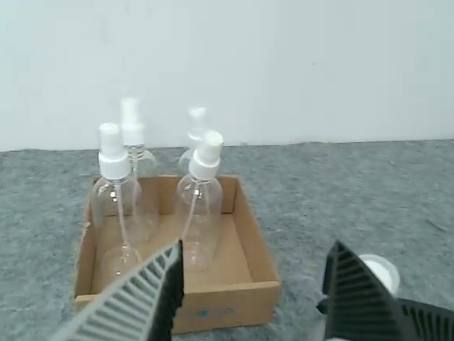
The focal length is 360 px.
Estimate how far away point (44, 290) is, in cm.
32.1
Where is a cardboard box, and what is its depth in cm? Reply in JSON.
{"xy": [235, 293], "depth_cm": 28.0}
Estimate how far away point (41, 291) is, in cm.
32.0
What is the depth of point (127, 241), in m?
0.355
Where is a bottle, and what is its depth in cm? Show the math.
Position in the image: (198, 190)
Opposite edges: (176, 198), (221, 201)
Apparent span = sqrt((221 - 176)**2 + (201 - 198)**2) = 45 px
Actual span ~ 4.1 cm
Depth = focal length * actual span / apparent span = 360 * 4.1 / 45 = 32.8 cm
